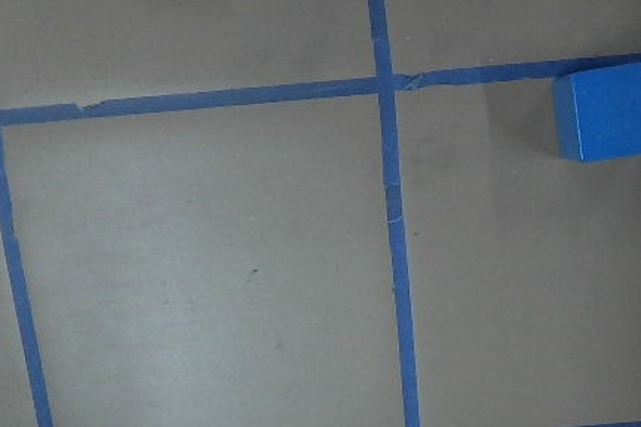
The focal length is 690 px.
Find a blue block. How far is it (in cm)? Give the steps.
Position in the image: (607, 107)
Edge pixels: (604, 69), (618, 155)
Span in pixels = sqrt((618 - 604)^2 + (155 - 69)^2) = 87 px
Actual span ≈ 4.8 cm
Depth = focal length * actual span / span in pixels = 690 * 4.8 / 87 = 38.1 cm
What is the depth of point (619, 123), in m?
0.38
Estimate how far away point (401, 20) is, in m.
0.42
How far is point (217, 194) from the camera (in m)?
0.44
